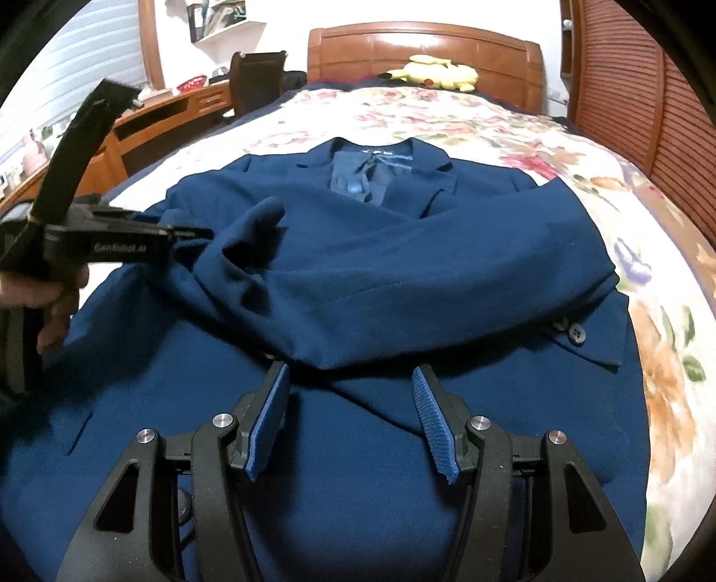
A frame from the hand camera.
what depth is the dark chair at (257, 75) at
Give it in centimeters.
95.0 centimeters

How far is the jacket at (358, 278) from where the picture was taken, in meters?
0.129 meters

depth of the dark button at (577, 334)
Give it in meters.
0.116 meters

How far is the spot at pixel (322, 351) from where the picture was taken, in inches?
4.9 inches

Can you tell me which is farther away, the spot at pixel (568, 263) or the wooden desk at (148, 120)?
the wooden desk at (148, 120)

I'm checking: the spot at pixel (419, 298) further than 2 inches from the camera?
yep

